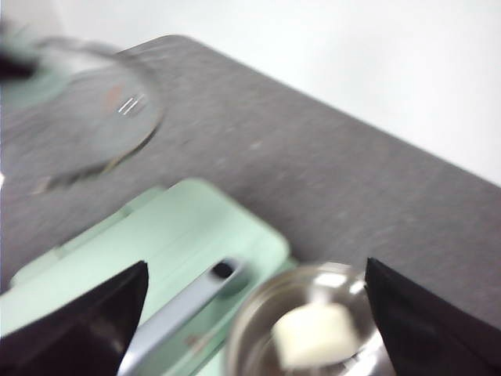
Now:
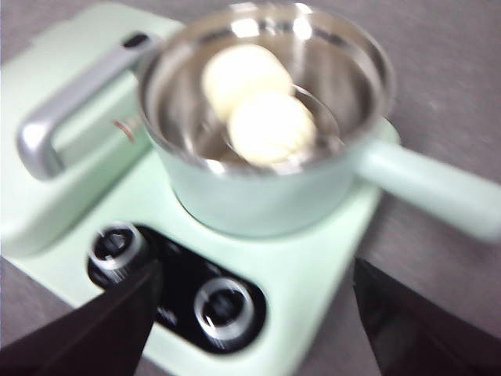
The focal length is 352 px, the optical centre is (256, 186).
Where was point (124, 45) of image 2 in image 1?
[211, 271]
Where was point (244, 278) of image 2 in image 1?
out of view
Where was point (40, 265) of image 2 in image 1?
out of view
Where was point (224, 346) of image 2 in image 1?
out of view
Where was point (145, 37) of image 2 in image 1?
[231, 269]
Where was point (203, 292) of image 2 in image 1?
out of view
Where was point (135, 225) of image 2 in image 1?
out of view
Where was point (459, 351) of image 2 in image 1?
on the gripper
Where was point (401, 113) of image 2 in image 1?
hidden
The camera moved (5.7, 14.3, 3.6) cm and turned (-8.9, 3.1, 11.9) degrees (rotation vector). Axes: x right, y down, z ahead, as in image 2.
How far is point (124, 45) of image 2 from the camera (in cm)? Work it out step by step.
Match in image 1: (211, 271)
Lens distortion: small
With the camera's turn undone = (211, 271) rotated by (8.9, -3.1, -11.9) degrees = (206, 225)
Disparity in y = 225 - 45 = 180 px
Pixels from centre = 225 - 186 = 39 px
Depth = (focal length * move down - pixels from centre * move ahead) / disparity = (352 * 14.3 - 39 * 3.6) / 180 = (5033.6 - 140.4) / 180 = 4893.2 / 180 = 27.2 cm
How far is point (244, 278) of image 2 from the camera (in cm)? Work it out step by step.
Match in image 1: out of view, so can't triangulate
Estimated depth ≈ 23.3 cm
